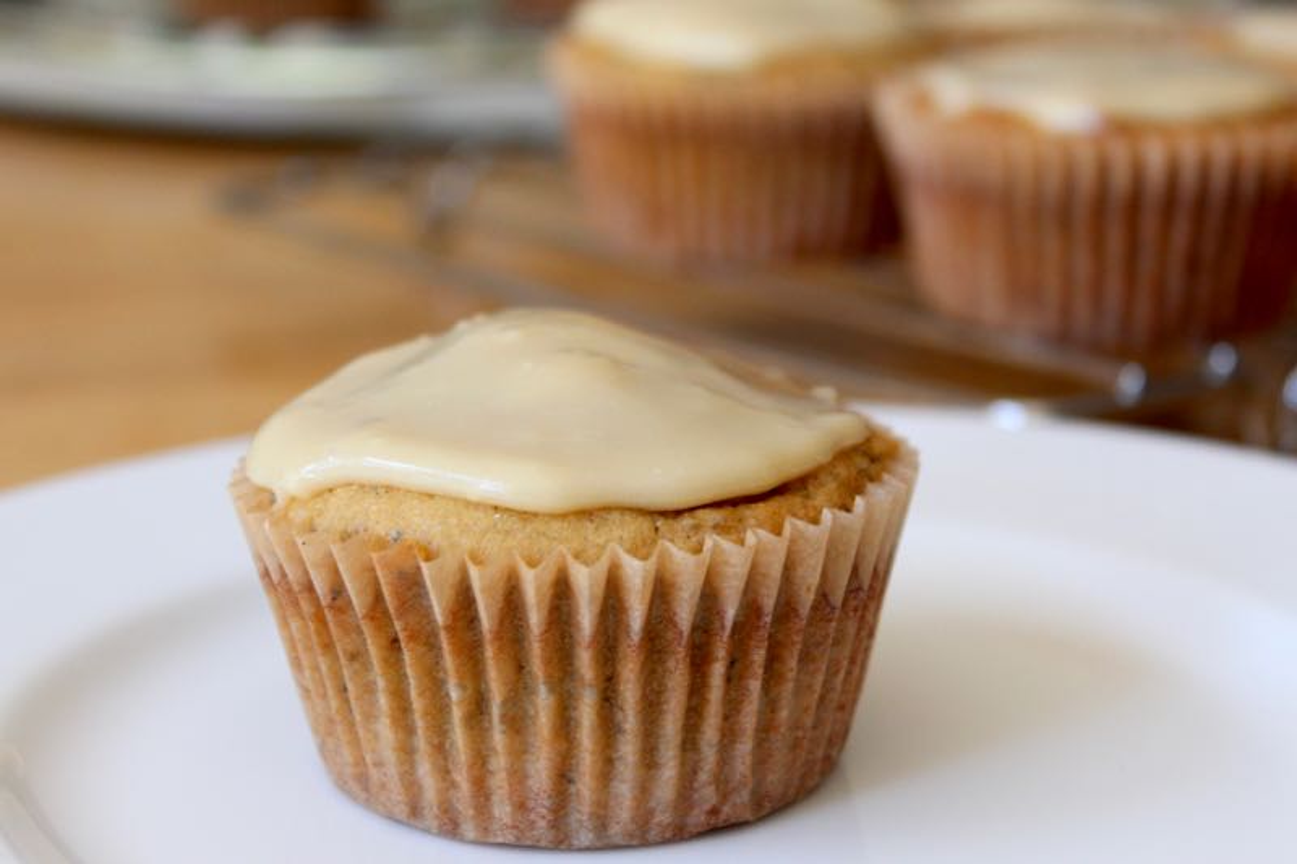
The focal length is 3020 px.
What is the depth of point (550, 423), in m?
0.302
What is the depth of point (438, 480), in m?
0.299
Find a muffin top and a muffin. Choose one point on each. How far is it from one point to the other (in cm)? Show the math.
Muffin top: pixel (548, 422), depth: about 30.3 cm
Muffin: pixel (573, 582), depth: about 29.9 cm
Difference in the image plane: about 1.6 cm
Depth difference = 30.3 - 29.9 = 0.4 cm
Total distance = sqrt(difference in the image plane^2 + depth difference^2) = sqrt(1.6^2 + 0.4^2) = 1.6 cm
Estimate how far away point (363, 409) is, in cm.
31.0
